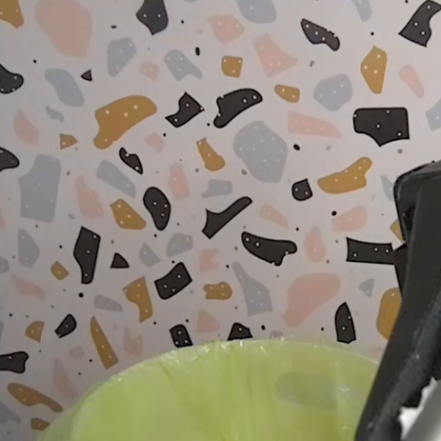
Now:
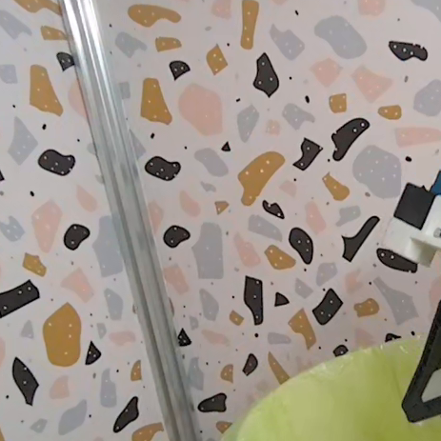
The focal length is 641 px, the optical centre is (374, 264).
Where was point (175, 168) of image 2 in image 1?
[16, 81]
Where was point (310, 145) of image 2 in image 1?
[189, 102]
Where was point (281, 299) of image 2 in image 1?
[120, 261]
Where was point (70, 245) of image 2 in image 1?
out of view
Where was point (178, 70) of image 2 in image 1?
out of view
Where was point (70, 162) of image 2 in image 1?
out of view
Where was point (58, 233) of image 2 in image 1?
out of view
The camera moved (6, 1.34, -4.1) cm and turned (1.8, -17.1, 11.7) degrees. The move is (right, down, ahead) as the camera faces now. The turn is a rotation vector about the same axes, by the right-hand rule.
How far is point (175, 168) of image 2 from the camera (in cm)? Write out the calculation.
In image 1: (16, 81)
Lens distortion: small, but non-square pixels can throw off triangulation
Depth by eye ≈ 79.2 cm
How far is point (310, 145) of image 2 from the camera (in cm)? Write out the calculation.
In image 1: (189, 102)
Lens distortion: small, but non-square pixels can throw off triangulation
Depth by eye ≈ 73.3 cm
